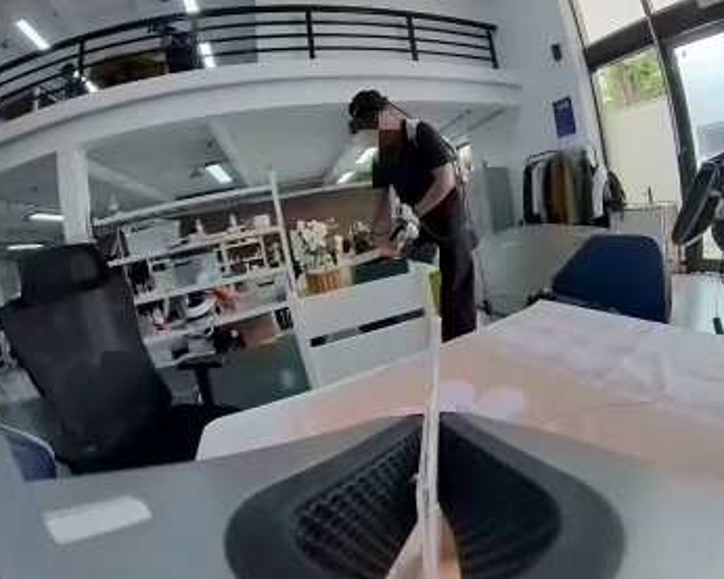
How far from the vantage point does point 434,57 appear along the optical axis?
3.389m

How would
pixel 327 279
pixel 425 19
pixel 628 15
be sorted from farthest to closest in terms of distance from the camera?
pixel 425 19
pixel 628 15
pixel 327 279

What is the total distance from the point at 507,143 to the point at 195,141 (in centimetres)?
445.2

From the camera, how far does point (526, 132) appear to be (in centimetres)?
352.7

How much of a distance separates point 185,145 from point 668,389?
537.8cm

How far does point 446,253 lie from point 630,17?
3.532 m

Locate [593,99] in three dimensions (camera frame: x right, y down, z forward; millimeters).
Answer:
(2581, -2219, 2616)

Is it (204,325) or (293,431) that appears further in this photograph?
(204,325)

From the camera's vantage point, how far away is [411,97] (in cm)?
317.9

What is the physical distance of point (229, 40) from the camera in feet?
9.481

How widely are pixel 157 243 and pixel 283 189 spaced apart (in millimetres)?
4278

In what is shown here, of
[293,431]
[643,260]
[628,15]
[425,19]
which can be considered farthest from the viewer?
[425,19]

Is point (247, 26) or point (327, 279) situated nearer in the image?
point (327, 279)

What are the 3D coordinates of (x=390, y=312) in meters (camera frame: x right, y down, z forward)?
(0.071, 0.060, 0.817)

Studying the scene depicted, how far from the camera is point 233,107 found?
2.835 meters

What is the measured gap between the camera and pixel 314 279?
4.635ft

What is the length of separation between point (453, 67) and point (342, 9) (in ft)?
5.011

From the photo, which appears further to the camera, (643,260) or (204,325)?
(204,325)

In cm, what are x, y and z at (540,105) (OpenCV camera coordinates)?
(217.4, -234.6, 315.5)

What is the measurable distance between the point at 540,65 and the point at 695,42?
187.9 centimetres

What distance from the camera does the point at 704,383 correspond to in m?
0.229

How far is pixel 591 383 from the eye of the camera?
327 mm

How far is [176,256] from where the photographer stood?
3.371 m
